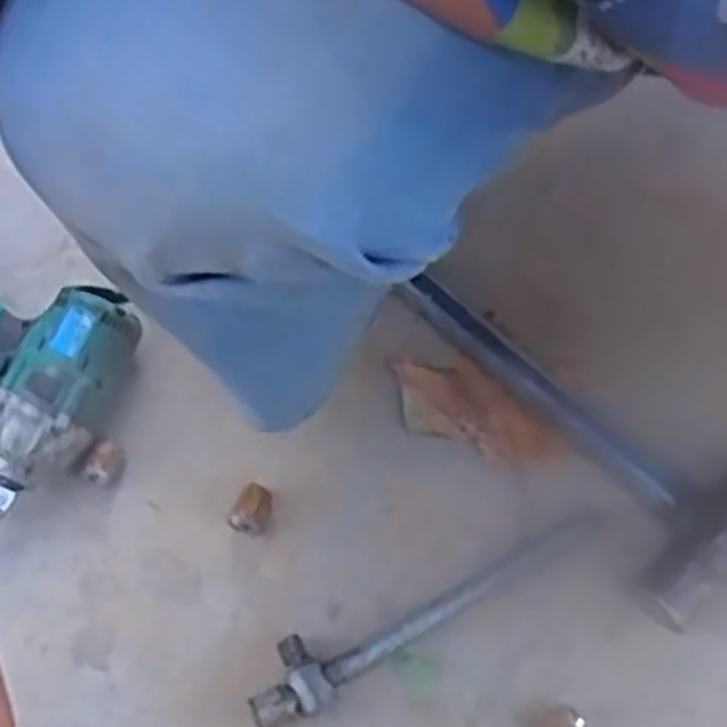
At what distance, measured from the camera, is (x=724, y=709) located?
0.58 metres

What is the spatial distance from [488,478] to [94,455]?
0.810ft

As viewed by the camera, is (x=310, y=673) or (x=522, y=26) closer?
(x=522, y=26)

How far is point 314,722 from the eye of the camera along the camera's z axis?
0.58m

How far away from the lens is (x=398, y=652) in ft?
1.92

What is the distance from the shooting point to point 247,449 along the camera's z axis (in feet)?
2.10

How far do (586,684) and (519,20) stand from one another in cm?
41.7

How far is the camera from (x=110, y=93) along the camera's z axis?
0.840 feet

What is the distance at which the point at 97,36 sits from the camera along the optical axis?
0.25 meters

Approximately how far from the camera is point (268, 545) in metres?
0.62

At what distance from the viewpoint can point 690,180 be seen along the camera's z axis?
0.73 metres

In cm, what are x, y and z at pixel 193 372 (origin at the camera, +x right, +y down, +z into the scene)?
(-11.2, 0.6, 65.1)

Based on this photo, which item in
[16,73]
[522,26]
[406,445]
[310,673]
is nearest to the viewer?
[16,73]

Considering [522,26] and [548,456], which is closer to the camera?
[522,26]

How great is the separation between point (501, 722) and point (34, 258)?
0.43 m

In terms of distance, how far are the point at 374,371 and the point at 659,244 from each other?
0.758ft

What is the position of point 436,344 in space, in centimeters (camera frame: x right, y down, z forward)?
(4.8, -1.2, 65.1)

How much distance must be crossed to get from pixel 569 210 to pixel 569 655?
31.4cm

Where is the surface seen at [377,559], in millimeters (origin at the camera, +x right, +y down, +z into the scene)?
(8, 122, 611)

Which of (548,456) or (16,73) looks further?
(548,456)

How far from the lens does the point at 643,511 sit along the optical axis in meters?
0.59

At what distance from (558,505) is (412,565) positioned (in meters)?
0.10

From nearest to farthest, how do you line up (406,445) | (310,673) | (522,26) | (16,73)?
(16,73)
(522,26)
(310,673)
(406,445)
